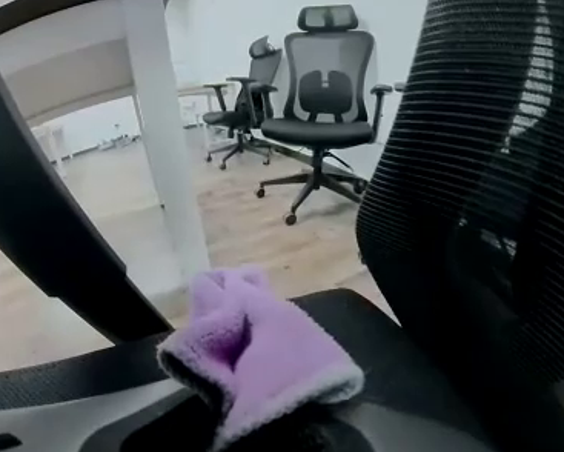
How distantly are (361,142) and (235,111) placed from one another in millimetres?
1367

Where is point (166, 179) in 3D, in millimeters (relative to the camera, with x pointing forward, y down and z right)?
(317, -74, -167)

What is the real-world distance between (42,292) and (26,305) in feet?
0.31

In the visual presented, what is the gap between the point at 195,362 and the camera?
2.81 inches

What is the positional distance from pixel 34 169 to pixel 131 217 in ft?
4.73

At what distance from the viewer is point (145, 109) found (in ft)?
0.86

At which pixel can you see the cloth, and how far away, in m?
(262, 348), 0.083 m

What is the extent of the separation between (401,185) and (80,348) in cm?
93.4

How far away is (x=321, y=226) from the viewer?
115.7 cm

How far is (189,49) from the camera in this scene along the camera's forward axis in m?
3.66

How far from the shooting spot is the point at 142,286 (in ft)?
2.59

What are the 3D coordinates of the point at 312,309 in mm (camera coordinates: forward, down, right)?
(155, 57, 22)

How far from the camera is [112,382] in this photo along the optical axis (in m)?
0.09

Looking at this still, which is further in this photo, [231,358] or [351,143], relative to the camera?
[351,143]

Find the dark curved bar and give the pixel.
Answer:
(8, 165)

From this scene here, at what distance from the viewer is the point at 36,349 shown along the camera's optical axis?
475mm

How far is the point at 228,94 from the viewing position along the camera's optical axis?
7.358 ft

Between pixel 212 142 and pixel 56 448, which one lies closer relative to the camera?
pixel 56 448

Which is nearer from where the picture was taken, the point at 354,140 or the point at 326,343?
the point at 326,343
